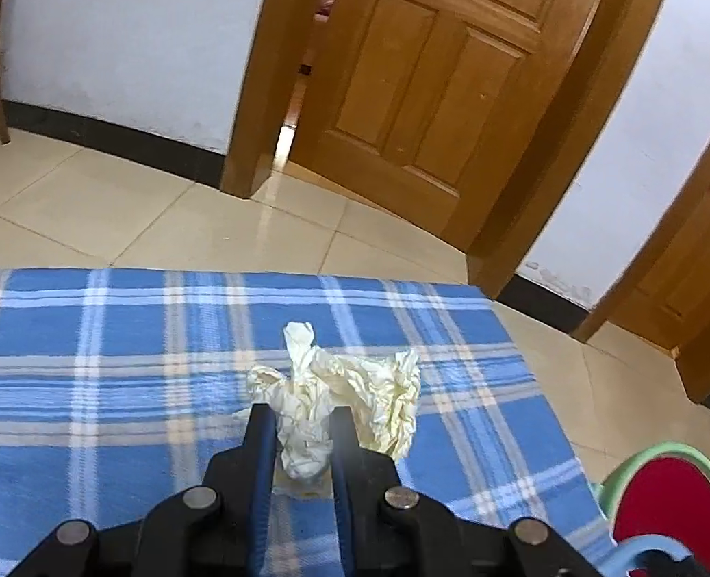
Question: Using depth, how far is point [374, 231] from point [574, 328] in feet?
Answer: Around 2.6 ft, point to point.

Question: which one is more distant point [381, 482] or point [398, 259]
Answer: I'd go with point [398, 259].

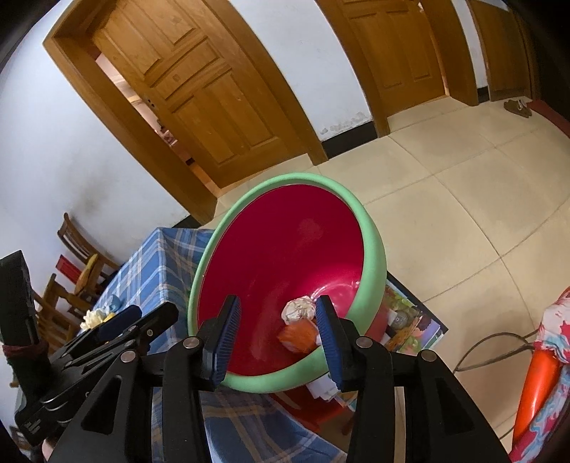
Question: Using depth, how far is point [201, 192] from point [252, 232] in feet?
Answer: Around 4.4 ft, point to point.

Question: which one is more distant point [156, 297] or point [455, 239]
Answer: I'd go with point [455, 239].

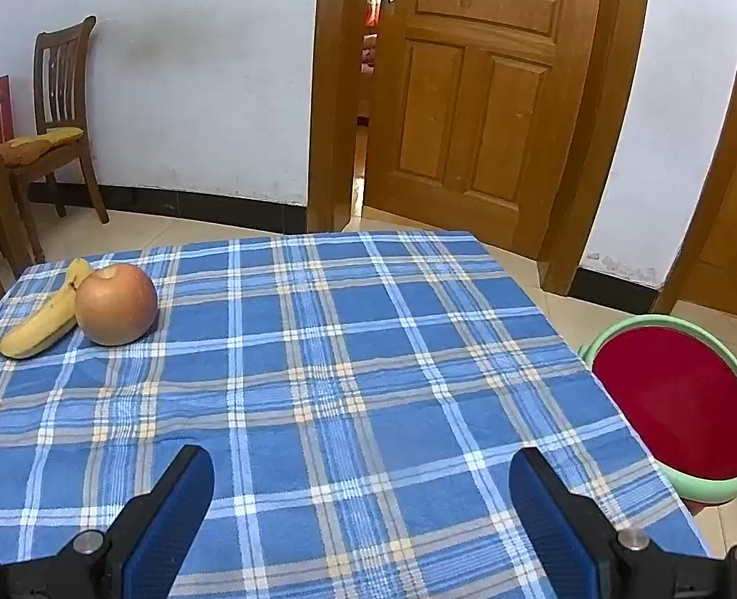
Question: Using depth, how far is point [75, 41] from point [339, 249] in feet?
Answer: Around 5.4 ft, point to point.

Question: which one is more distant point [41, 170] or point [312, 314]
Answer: I'd go with point [41, 170].

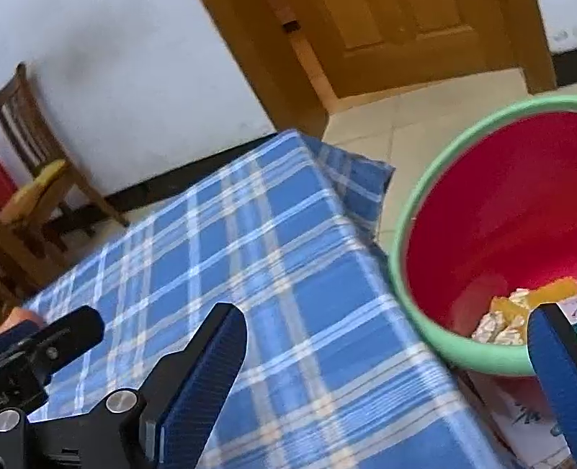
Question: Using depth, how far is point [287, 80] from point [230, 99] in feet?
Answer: Around 0.7 ft, point to point.

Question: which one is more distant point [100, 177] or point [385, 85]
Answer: I'd go with point [100, 177].

